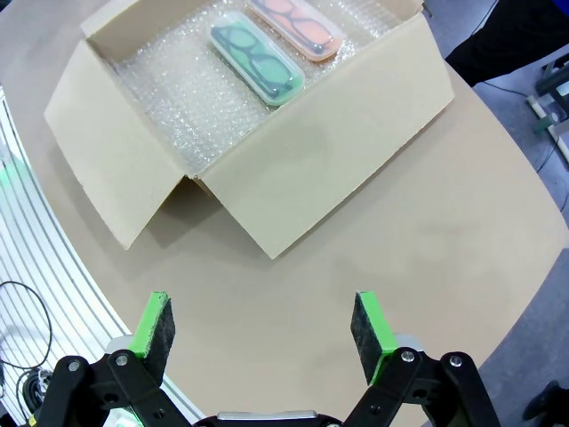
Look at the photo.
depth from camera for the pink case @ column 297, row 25 38.3 centimeters
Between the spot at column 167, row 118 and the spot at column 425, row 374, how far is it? 39.7 centimeters
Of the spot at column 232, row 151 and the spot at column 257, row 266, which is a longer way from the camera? the spot at column 257, row 266
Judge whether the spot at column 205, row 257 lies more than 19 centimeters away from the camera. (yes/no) yes
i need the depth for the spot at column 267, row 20 38.7 centimeters
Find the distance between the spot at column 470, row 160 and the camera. 39.7 centimeters
